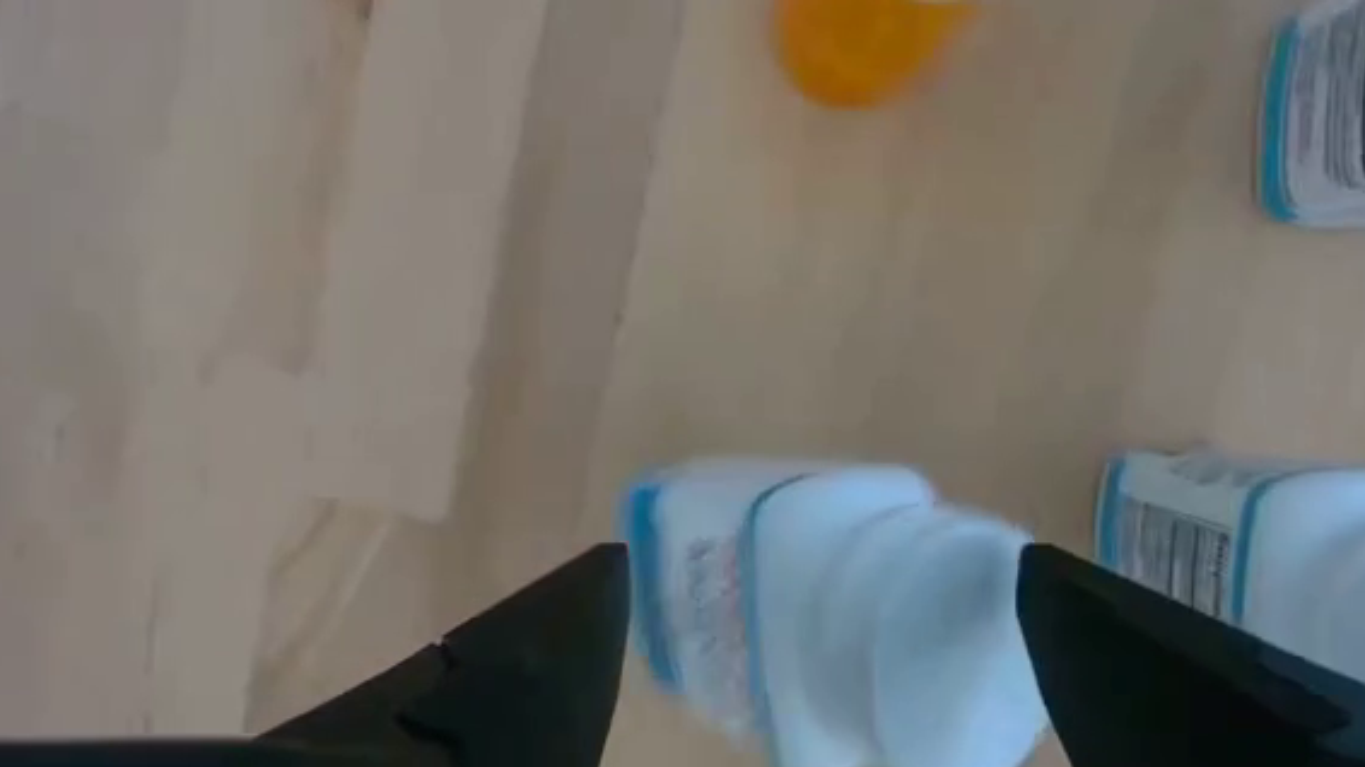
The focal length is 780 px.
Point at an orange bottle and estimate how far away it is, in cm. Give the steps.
Position in the image: (857, 44)
Endpoints: (782, 53), (936, 53)
Span in the image = 936 - 782 = 154 px
Real span ~ 3.6 cm
Depth = focal length * real span / span in the image = 780 * 3.6 / 154 = 18.2 cm
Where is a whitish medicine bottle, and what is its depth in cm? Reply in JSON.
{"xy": [825, 606], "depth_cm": 11.6}
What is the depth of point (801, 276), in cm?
18.6
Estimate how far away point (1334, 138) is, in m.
0.17
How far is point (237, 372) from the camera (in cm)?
21.8
